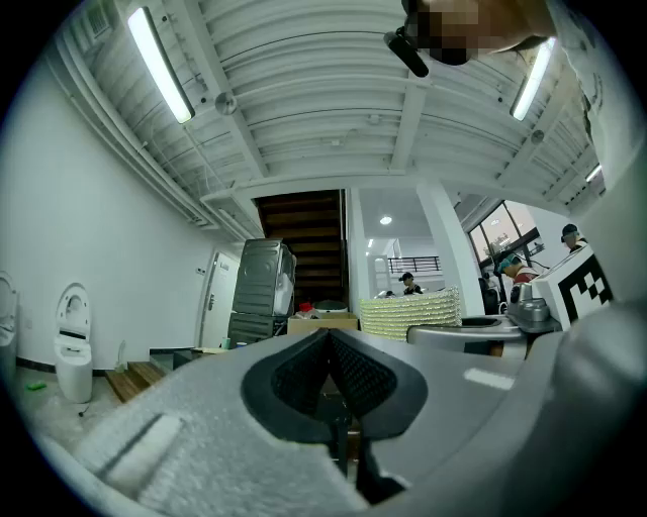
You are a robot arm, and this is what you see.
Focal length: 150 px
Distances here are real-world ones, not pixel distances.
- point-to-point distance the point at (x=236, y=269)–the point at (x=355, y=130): 367cm.
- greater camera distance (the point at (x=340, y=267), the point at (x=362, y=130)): The point at (x=340, y=267).
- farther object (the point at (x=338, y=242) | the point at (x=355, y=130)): The point at (x=338, y=242).
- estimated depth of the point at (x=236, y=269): 342cm.
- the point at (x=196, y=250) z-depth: 233cm.
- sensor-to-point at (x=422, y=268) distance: 298cm.
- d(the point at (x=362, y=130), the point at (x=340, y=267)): 209cm.
